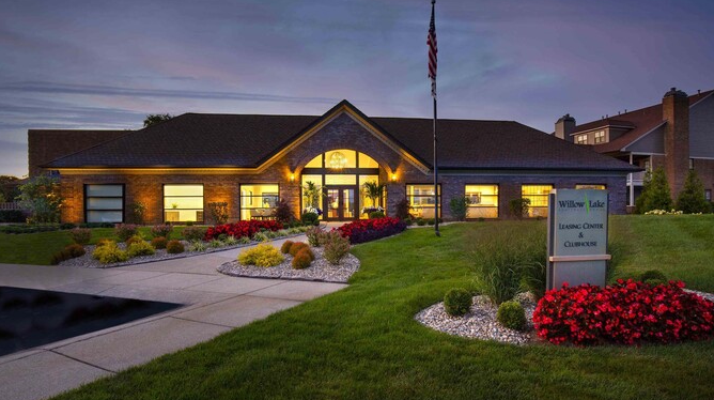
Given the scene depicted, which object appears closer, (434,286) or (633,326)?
(633,326)

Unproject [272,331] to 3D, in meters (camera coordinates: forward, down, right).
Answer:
(5.73, 1.77, -1.15)

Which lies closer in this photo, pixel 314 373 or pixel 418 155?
pixel 314 373

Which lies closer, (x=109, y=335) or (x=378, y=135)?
(x=109, y=335)

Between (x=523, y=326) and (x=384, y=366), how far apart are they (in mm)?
2261

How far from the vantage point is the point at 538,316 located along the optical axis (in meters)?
5.40

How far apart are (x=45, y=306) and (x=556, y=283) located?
867 centimetres

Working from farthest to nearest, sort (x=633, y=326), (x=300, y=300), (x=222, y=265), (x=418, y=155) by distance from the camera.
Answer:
(x=418, y=155), (x=222, y=265), (x=300, y=300), (x=633, y=326)

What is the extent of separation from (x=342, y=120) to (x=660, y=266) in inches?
788

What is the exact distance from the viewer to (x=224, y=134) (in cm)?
2958

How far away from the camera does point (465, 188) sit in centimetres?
2782

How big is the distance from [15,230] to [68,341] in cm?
1517

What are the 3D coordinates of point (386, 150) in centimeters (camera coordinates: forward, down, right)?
(2696, -312, 186)

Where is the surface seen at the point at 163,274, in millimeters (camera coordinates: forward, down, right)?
(10810, 1891, -4929)

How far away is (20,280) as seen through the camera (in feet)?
33.2

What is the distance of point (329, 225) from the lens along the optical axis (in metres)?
24.4

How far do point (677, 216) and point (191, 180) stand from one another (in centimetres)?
2415

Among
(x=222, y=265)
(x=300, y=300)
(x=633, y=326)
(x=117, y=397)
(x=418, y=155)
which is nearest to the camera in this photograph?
(x=117, y=397)

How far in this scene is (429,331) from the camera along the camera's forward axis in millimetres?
5661

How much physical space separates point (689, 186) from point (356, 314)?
89.4ft

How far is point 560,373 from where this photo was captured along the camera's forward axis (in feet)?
14.0

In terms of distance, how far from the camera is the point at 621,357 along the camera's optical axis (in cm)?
467

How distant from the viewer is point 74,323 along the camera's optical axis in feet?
21.6
